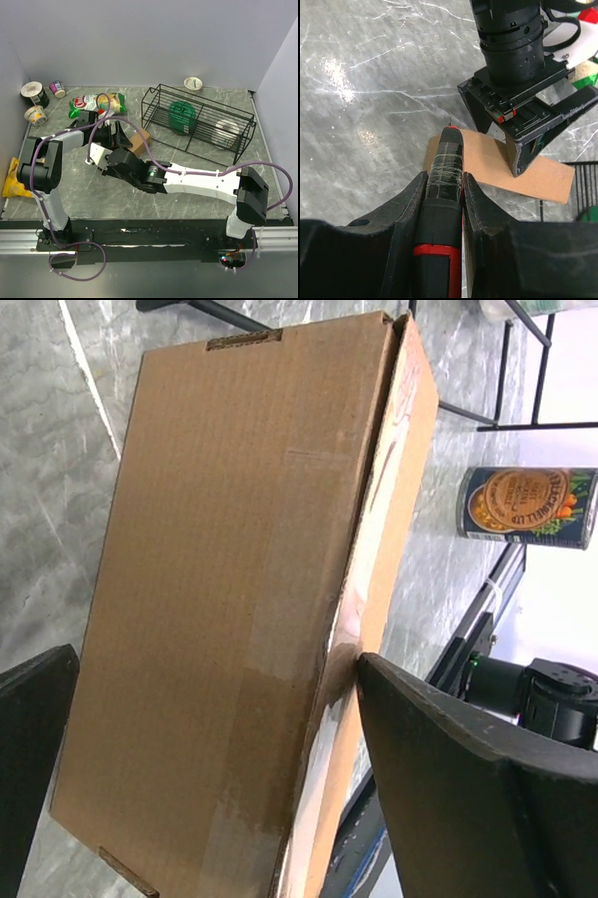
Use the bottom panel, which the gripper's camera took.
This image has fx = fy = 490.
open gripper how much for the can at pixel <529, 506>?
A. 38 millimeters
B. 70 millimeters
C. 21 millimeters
B
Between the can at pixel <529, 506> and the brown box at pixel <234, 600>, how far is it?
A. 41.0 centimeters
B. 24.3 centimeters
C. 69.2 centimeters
A
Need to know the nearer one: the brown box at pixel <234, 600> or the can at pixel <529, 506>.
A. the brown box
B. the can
A
